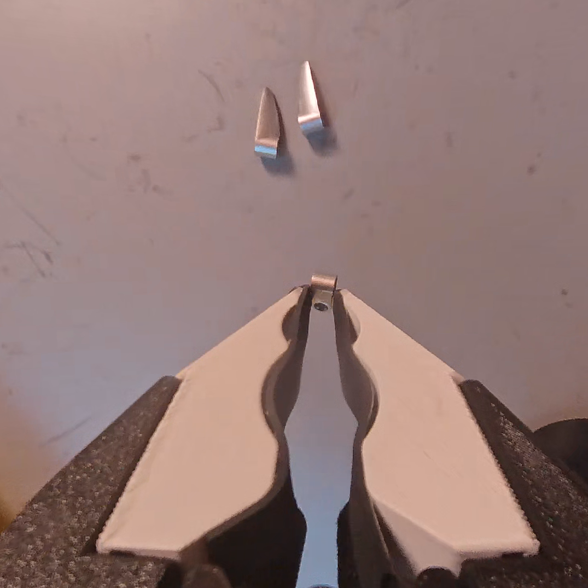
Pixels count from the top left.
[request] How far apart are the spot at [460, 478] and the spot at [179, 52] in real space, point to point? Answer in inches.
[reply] 6.5 inches
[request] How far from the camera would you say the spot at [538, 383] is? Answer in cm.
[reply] 16.9 centimetres
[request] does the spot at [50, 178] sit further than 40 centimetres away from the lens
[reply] nope
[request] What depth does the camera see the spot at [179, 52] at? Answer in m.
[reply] 0.169 metres
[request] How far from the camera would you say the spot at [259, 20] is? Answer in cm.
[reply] 16.4 centimetres
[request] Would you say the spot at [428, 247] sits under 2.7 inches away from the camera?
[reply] nope
